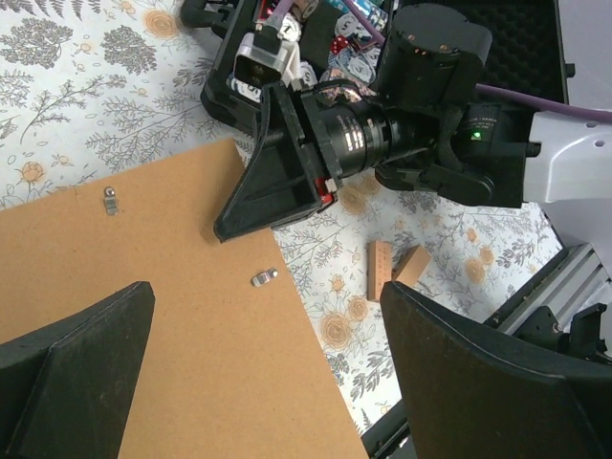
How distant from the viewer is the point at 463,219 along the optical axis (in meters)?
0.635

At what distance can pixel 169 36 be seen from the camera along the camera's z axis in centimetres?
47.7

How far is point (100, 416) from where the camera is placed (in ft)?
0.323

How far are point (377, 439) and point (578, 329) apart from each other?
0.916 feet

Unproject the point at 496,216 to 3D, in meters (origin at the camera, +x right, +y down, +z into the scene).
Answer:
(0.303, -0.020, 0.678)

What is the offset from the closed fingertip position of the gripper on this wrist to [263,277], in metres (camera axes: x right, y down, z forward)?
(-0.021, 0.018, 0.181)

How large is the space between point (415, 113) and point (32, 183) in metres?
0.337

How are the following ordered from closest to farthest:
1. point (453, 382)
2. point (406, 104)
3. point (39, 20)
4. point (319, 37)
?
point (453, 382) → point (406, 104) → point (39, 20) → point (319, 37)

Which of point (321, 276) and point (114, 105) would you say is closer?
point (114, 105)

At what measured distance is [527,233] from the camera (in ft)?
2.308

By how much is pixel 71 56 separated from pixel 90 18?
0.058m

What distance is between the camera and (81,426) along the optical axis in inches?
3.46

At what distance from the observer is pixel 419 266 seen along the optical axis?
0.543 meters

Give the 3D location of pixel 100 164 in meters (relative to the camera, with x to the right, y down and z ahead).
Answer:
(-0.203, -0.064, 0.391)

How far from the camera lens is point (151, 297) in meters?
0.145

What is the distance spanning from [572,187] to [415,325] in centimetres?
26.3

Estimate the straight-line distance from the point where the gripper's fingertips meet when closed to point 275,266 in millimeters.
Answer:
187

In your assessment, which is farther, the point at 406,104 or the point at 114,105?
the point at 114,105

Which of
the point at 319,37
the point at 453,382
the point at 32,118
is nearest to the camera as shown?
the point at 453,382

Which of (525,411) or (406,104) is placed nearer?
(525,411)

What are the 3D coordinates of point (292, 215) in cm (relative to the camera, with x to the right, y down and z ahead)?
(-1.1, -1.0, 30.4)

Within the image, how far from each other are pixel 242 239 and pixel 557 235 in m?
0.688

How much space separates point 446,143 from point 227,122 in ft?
0.820

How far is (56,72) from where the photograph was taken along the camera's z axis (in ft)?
1.299

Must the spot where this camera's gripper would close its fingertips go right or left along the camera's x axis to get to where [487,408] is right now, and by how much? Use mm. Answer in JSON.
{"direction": "right", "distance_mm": 48}

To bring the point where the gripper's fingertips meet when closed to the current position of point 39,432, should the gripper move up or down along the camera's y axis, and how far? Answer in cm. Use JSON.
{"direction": "down", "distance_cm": 1.7}

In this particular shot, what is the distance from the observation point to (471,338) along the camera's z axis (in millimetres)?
92
